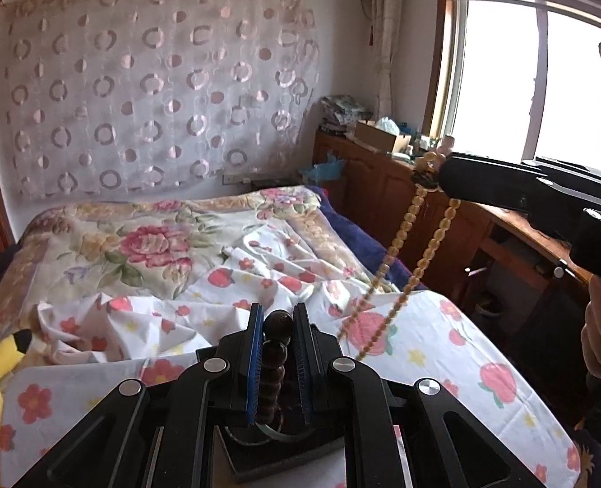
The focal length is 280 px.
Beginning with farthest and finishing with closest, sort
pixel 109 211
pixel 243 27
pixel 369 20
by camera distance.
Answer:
pixel 369 20 → pixel 243 27 → pixel 109 211

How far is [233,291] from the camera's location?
2.491 ft

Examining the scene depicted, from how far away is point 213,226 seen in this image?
3.479 ft

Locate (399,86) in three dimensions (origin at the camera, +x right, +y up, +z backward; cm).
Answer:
(78.6, 119.6, -179.1)

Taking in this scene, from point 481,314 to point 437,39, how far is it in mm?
1799

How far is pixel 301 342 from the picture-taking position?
3.70 inches

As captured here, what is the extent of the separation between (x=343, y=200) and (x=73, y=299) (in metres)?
1.735

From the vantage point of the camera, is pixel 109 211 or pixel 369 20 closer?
pixel 109 211

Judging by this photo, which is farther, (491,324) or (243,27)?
(243,27)

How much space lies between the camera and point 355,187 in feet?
6.184

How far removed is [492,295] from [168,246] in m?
1.613

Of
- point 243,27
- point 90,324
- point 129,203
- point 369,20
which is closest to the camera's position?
point 90,324

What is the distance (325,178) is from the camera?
6.031 ft

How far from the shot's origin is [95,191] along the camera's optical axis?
1.503m

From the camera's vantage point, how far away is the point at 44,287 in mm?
542

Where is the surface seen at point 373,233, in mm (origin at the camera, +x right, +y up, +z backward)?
(487, 67, -1812)

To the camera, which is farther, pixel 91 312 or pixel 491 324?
pixel 491 324

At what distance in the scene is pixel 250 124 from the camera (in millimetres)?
1841

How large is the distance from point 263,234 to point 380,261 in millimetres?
461

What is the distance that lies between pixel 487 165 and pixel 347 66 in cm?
235.9

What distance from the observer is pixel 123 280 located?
709 mm

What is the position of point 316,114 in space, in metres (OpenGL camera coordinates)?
(0.138, 1.029, -2.050)

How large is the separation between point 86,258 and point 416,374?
3.210ft
